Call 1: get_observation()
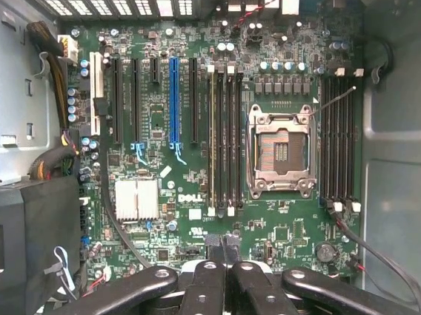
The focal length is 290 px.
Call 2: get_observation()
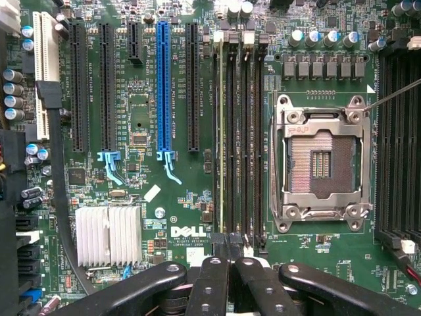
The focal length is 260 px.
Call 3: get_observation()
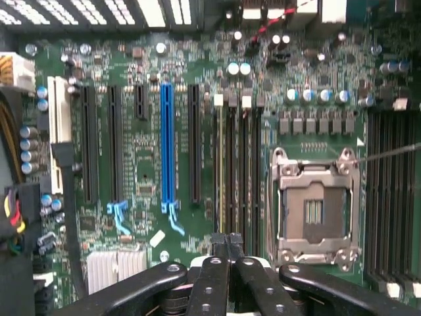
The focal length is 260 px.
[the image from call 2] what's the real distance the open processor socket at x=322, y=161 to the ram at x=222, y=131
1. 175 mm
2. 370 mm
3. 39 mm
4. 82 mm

4

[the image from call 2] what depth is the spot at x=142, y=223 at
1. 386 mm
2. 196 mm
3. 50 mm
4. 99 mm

2

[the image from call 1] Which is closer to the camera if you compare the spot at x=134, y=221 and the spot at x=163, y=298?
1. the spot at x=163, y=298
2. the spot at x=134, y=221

1

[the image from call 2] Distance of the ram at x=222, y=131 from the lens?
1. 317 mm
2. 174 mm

2

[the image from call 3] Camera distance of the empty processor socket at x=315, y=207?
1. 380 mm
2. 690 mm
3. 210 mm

3

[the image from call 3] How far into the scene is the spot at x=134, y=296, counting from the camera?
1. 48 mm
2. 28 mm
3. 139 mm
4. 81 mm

4

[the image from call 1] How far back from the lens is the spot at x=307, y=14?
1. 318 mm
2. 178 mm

1

